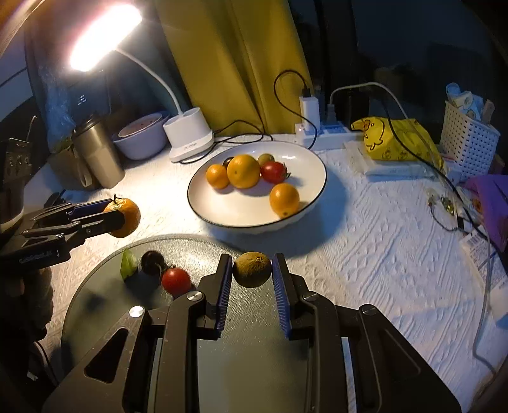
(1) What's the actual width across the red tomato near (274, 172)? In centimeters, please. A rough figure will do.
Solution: 4 centimeters
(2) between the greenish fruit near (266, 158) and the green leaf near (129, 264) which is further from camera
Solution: the greenish fruit
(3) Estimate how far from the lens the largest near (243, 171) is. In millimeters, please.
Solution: 234 millimeters
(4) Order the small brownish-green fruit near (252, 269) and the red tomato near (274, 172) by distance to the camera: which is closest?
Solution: the small brownish-green fruit
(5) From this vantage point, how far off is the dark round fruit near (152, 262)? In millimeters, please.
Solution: 179 millimeters
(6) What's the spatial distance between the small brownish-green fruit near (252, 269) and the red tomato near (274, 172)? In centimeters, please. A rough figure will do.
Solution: 15 centimeters
